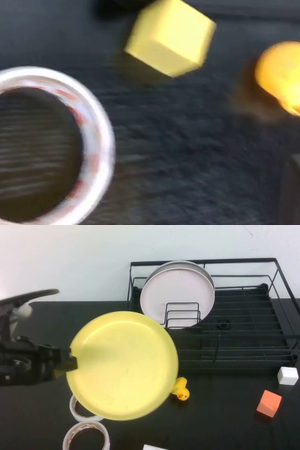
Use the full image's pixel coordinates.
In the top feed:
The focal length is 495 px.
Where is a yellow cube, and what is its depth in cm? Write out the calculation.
Location: (169, 34)
Edge pixels: (153, 68), (190, 6)
Size in the image = sqrt((190 - 153)**2 + (68 - 6)**2) = 72 px
Actual size ~ 5.3 cm
Depth = focal length * actual size / size in the image = 495 * 5.3 / 72 = 36.4 cm
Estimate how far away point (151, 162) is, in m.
0.344
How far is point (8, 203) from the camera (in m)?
0.290
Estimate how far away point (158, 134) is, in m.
0.354
